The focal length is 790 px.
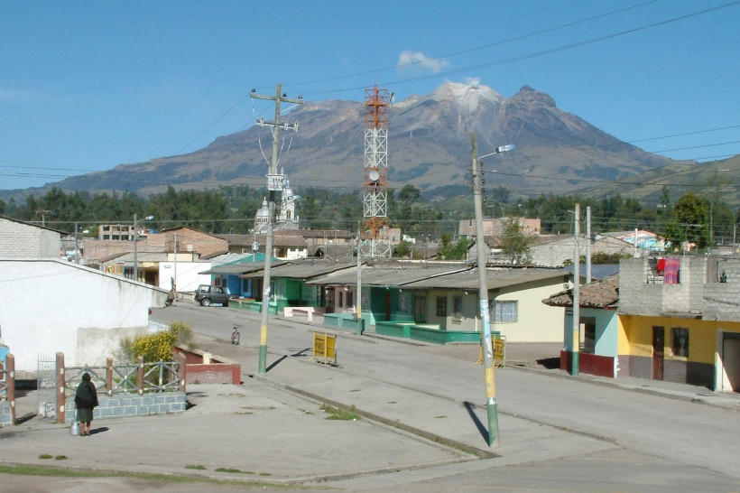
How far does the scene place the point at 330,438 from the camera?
17953mm

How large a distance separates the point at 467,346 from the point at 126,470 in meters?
26.4

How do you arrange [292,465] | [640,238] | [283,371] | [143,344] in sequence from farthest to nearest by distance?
[640,238], [283,371], [143,344], [292,465]

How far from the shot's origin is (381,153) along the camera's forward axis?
249 feet

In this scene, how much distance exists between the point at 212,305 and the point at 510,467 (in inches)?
2235

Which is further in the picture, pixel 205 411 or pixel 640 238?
pixel 640 238

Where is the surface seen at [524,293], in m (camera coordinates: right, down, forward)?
(8.11, 2.44, 41.56)

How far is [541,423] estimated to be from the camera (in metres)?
18.8

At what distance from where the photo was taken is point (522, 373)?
29.6 m

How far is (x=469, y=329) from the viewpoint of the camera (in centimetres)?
4116

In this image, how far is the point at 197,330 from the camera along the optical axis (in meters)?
45.9

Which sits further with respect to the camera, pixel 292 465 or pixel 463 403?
pixel 463 403

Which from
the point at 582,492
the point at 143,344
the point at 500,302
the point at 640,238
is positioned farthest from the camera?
the point at 640,238

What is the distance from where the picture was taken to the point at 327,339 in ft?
103

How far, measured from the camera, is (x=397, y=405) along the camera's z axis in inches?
869

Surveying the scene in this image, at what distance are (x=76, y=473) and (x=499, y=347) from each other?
19.8m

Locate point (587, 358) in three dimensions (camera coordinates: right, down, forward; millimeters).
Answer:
(7903, 4058, 28875)

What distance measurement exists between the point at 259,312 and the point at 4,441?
44517 mm

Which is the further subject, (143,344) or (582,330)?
(582,330)

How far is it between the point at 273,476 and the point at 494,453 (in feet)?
14.9

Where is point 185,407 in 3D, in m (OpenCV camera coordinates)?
(-4.87, 4.25, 20.91)

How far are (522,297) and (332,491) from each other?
29856 millimetres

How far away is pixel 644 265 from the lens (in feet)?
87.0
